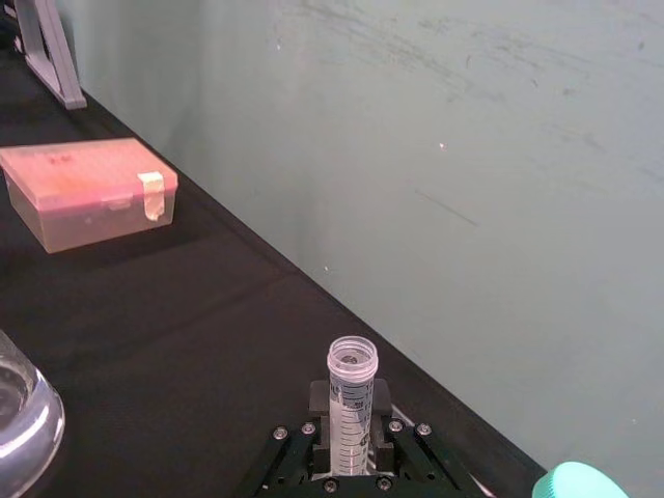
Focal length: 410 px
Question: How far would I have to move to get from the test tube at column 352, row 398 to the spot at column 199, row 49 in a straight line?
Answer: 102.8 cm.

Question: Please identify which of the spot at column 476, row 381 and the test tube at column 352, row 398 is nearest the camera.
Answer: The test tube at column 352, row 398.

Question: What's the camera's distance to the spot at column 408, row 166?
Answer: 70.4 cm.

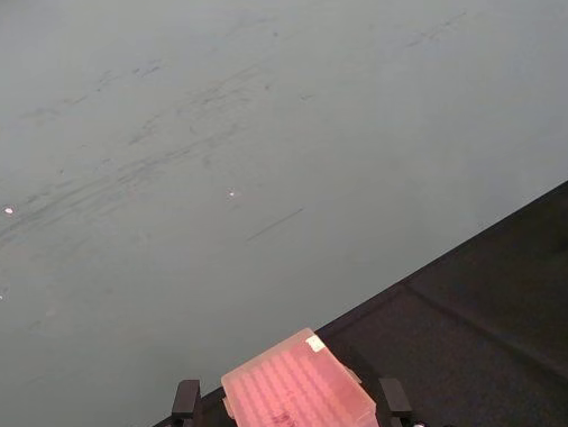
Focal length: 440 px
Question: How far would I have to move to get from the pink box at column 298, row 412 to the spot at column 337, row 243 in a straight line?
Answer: 59.0 cm.

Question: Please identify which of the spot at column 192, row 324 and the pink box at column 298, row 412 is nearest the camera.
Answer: The pink box at column 298, row 412.

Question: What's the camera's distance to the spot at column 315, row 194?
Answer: 81.4 cm.

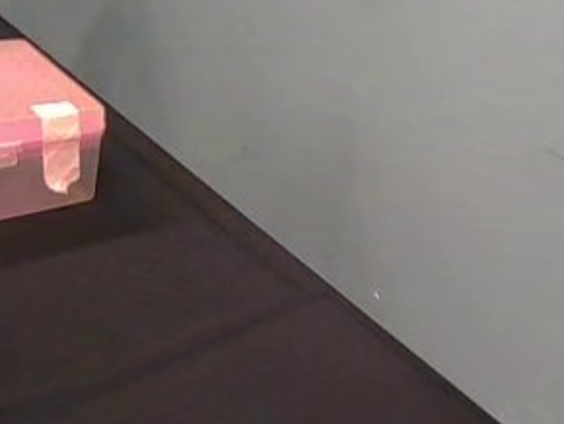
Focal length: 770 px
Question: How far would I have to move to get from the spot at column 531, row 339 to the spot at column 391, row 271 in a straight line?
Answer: 18.8 cm.

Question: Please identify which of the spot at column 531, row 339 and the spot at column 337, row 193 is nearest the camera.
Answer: The spot at column 531, row 339.

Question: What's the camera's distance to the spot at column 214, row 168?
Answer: 107.4 cm.

